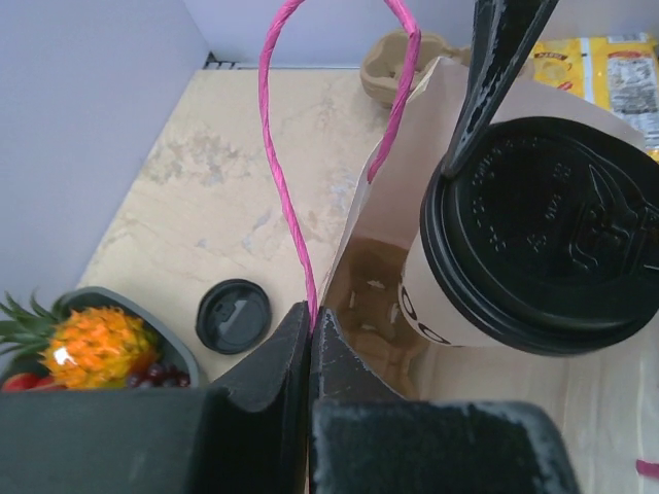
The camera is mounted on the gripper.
Which is closer to the camera if you compare point (540,121) and point (242,397)? Answer in a sentence. The closer one is point (242,397).
What's the depth of point (20,236) in this frame? Tell me briefly. 51.2 centimetres.
Taking depth into account, what's the distance between point (242,397) and point (20,236)? Tell me briefly. Roughly 59.2 centimetres.
What's the as-the-crow-flies distance from point (11,331) to point (540,121)? Tell me briefly. roughly 55.3 centimetres
Does point (26,165) appear closer to the camera than point (106,68) in this picture? Return a boolean. True
Distance of point (11,331) from the lens? Answer in a sentence. It's roughly 44.9 centimetres from the lens.
